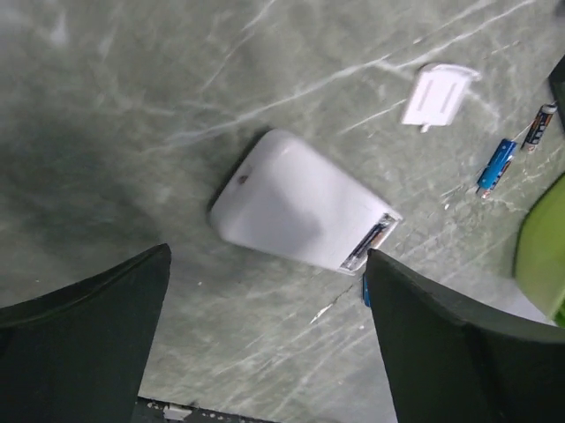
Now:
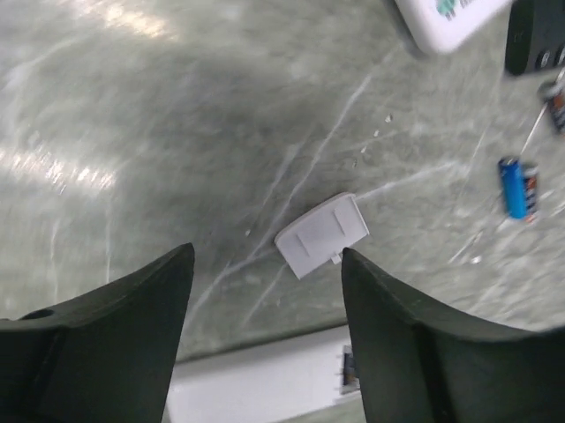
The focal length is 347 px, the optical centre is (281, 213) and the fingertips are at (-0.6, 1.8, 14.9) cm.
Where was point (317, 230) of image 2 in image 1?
[439, 91]
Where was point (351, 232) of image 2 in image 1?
[444, 114]
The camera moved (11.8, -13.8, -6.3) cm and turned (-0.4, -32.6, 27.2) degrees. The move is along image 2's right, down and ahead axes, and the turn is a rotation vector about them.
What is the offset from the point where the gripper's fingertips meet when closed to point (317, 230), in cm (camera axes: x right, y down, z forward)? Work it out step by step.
Match in image 1: (439, 91)
Lens distortion: small
With the camera's turn undone = (439, 91) rotated by (0.4, 32.6, -27.2) degrees = (654, -130)
Shift in y = -130 - 230 = -360 px
Pixels from centre = -130 - 213 = -343 px
Depth = (focal length * move down - pixels from centre * move ahead) / shift = (347 * (-13.8) - (-343) * (-6.3)) / (-360) = (-4788.6 - 2160.9) / (-360) = -6949.5 / (-360) = 19.3 cm
Right of the camera = (x - centre x) * depth / focal length = (317 - 281) * 19.3 / 347 = 2.0 cm
Down from the camera = (y - centre y) * depth / focal length = (230 - 213) * 19.3 / 347 = 0.9 cm
Offset = (right, down, depth) - fingertips = (2.0, 0.9, 19.3) - (-0.6, 1.8, 14.9) = (2.6, -0.9, 4.4) cm
Would closing now pinch that exact spot? no
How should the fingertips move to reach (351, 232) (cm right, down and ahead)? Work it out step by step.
Match in image 1: (444, 114)
Lens distortion: small
With the camera's turn undone = (444, 114) rotated by (0.4, 32.6, -27.2) degrees = (684, -110)
Shift in y = -110 - 232 = -342 px
Pixels from centre = -110 - 213 = -323 px
Depth = (focal length * move down - pixels from centre * move ahead) / shift = (347 * (-13.8) - (-323) * (-6.3)) / (-342) = (-4788.6 - 2034.9) / (-342) = -6823.5 / (-342) = 20.0 cm
Right of the camera = (x - centre x) * depth / focal length = (351 - 281) * 20.0 / 347 = 4.0 cm
Down from the camera = (y - centre y) * depth / focal length = (232 - 213) * 20.0 / 347 = 1.1 cm
Offset = (right, down, depth) - fingertips = (4.0, 1.1, 20.0) - (-0.6, 1.8, 14.9) = (4.6, -0.7, 5.1) cm
Would closing now pinch that exact spot? no
